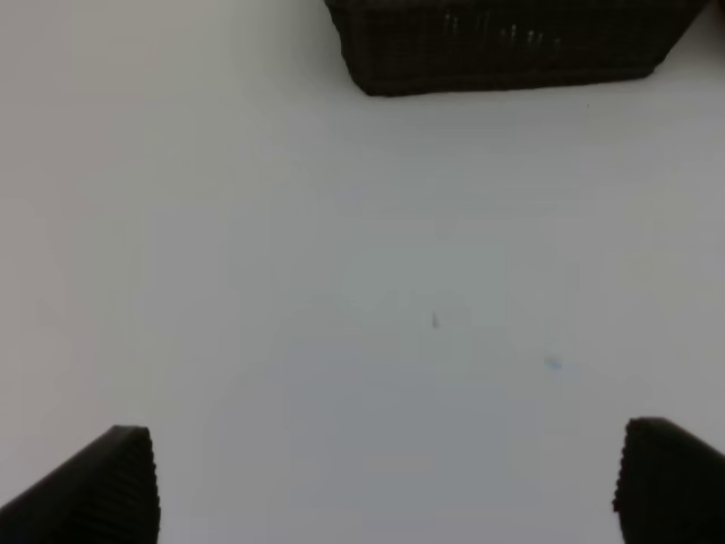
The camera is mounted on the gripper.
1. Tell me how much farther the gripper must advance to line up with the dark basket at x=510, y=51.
about 16 in
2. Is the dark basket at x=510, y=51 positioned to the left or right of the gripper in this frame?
right
